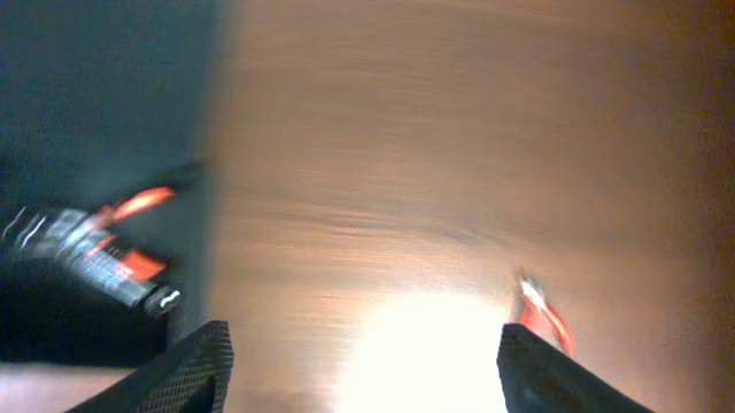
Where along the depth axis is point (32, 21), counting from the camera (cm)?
36.3 cm.
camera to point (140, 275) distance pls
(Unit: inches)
15.1 in.
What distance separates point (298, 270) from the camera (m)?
0.414 m.
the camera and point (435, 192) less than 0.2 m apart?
No.
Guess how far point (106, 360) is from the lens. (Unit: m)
0.379 m.
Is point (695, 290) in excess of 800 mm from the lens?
No.
